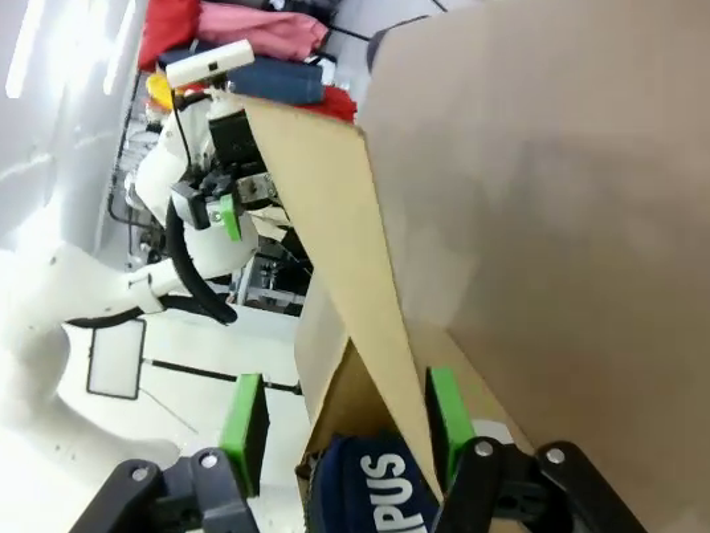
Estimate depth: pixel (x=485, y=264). About 14.2 inches
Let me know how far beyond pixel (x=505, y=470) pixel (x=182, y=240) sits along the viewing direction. About 13.5 inches
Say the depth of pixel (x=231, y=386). About 42.1 inches
